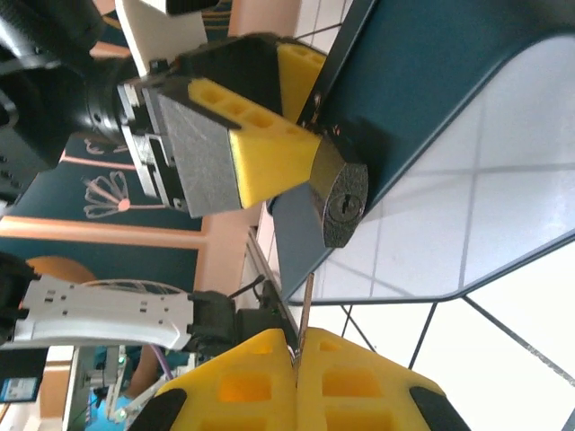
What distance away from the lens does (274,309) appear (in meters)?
0.56

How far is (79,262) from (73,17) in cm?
69.2

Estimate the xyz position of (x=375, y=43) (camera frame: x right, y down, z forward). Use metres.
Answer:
(0.032, -0.064, 0.128)

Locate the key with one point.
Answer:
[305,305]

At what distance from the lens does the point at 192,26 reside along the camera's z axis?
0.19 meters

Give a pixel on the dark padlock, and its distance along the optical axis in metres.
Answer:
(340, 193), 0.120 metres

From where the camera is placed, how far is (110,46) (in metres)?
0.63

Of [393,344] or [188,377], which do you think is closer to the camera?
[188,377]

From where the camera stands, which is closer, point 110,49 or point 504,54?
point 504,54

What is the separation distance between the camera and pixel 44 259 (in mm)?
737

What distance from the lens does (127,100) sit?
0.16 meters

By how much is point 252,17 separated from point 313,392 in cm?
72.3

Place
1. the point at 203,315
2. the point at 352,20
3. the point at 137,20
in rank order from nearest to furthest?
the point at 352,20, the point at 137,20, the point at 203,315

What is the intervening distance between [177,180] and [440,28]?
4.95 inches

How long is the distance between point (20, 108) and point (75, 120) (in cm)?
2.8

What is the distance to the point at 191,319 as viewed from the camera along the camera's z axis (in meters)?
0.48

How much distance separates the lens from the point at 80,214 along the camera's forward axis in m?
0.72

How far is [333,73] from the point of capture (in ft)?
0.49

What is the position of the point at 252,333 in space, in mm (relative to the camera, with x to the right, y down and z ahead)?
(-50, 166, 516)
